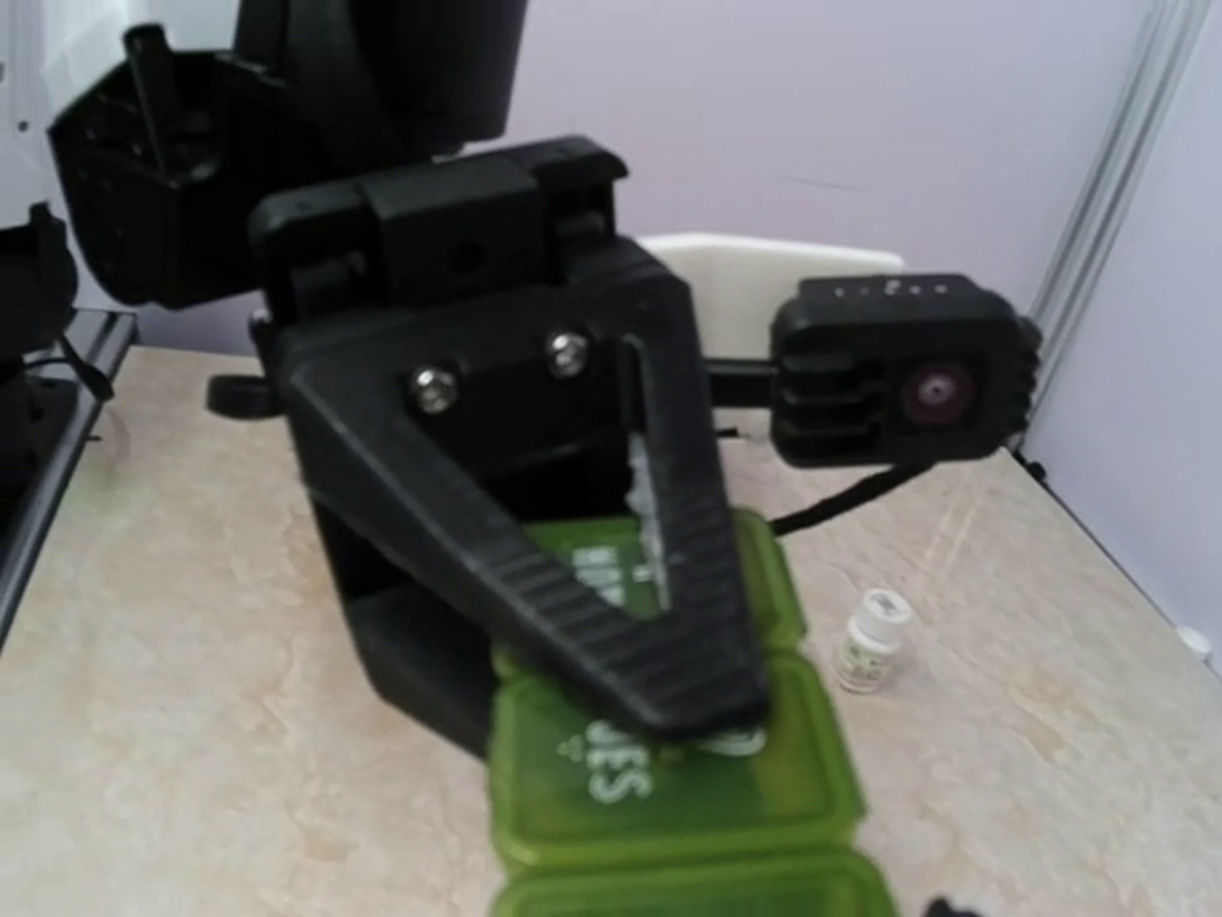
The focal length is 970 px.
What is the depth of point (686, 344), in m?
0.144
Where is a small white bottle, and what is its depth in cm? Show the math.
Location: (863, 660)
Opposite edges: (848, 688), (895, 594)
Apparent span = √((895 - 848)² + (688 - 594)²) = 105 px
Physical span ≈ 5.5 cm
Depth = focal length · physical span / apparent span = 970 · 5.5 / 105 = 50.8 cm
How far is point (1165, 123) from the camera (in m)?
0.709
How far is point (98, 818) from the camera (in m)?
0.320
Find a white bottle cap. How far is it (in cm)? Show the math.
Location: (884, 612)
Opposite edges: (861, 604), (903, 626)
Apparent span = √((903 - 861)² + (626 - 604)²) = 47 px
Physical span ≈ 2.4 cm
Depth = focal length · physical span / apparent span = 970 · 2.4 / 47 = 49.5 cm
